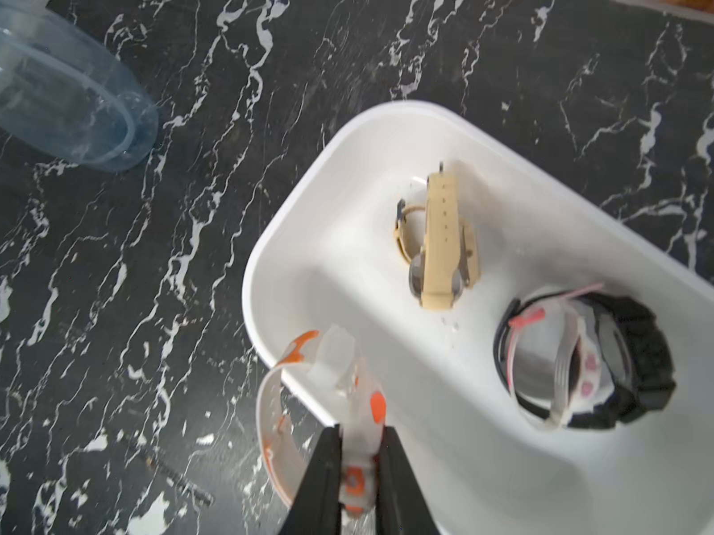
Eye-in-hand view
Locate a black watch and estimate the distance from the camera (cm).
x=631, y=361, 15 cm
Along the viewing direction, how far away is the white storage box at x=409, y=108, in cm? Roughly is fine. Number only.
17
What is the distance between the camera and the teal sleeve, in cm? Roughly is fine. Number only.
Teal sleeve not visible.
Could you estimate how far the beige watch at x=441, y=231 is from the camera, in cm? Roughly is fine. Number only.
17
